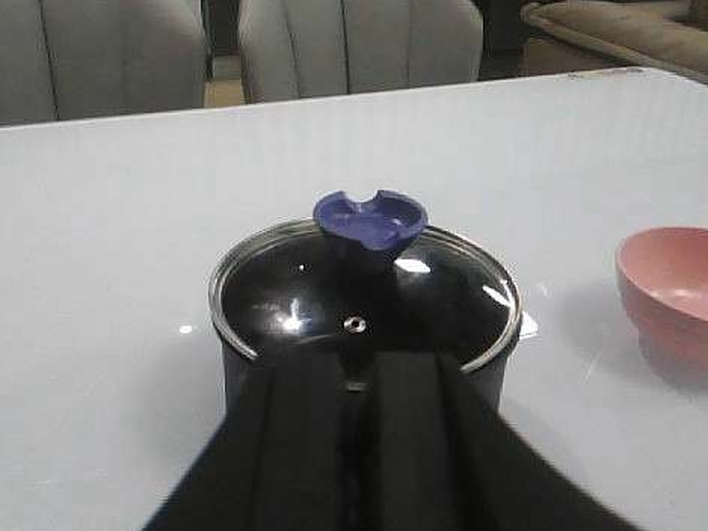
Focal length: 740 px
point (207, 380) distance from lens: 18.7in.
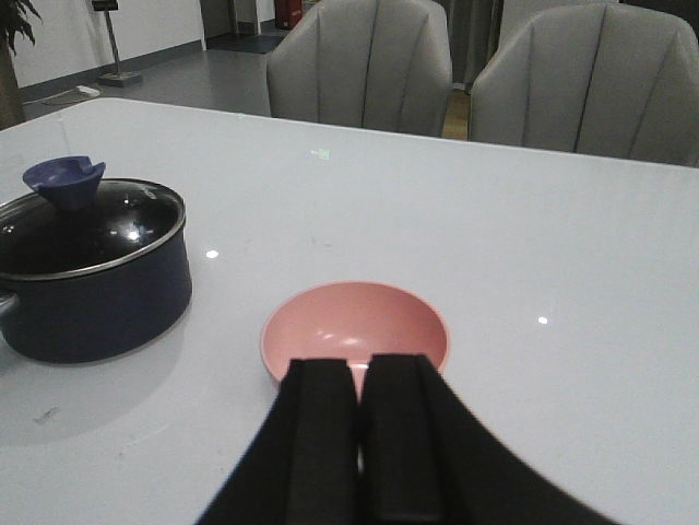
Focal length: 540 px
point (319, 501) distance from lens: 2.9in.
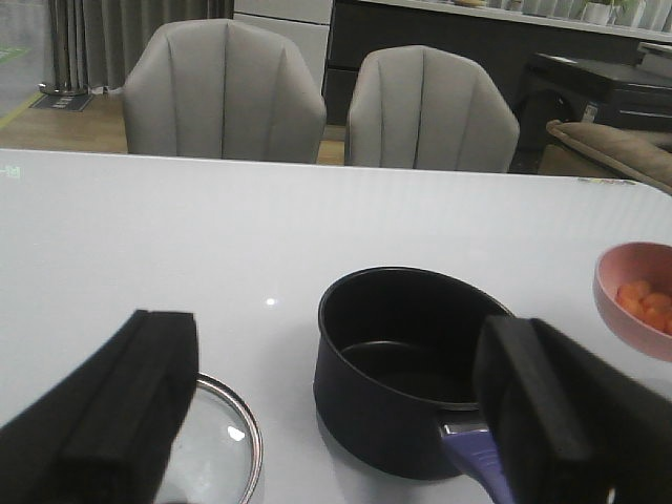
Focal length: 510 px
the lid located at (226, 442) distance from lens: 15.4in.
